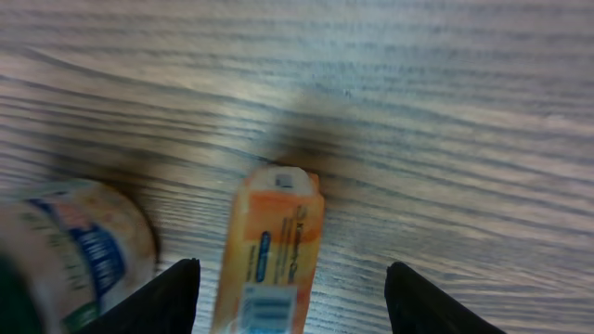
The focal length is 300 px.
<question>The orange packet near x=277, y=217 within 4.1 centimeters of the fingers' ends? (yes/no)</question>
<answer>Yes</answer>
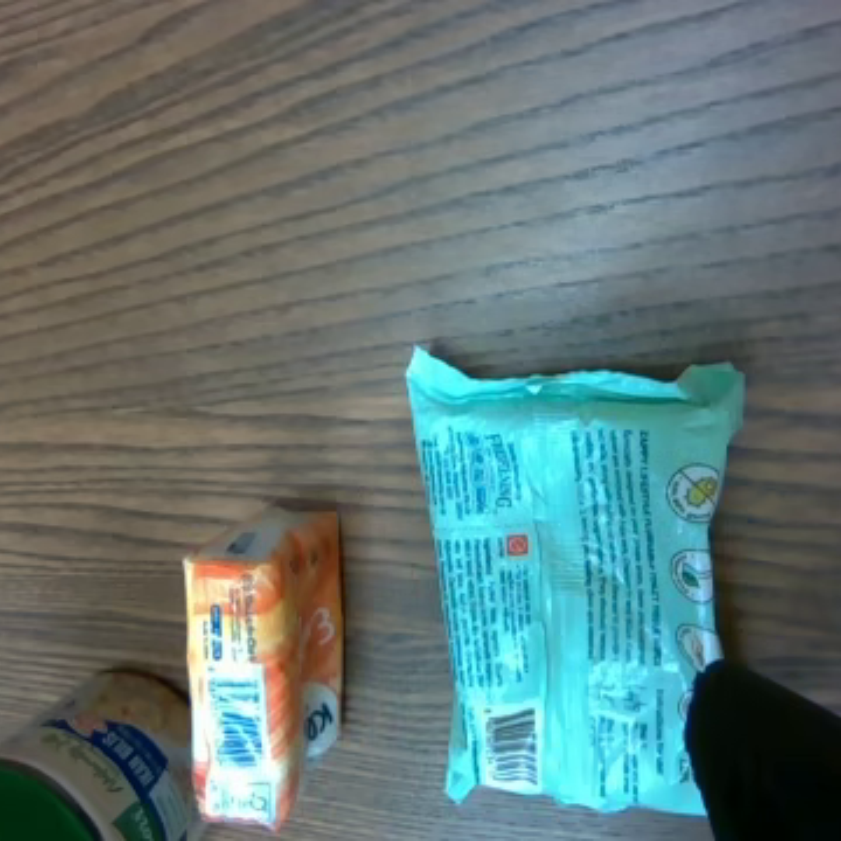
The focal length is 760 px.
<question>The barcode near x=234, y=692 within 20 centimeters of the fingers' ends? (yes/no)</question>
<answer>Yes</answer>
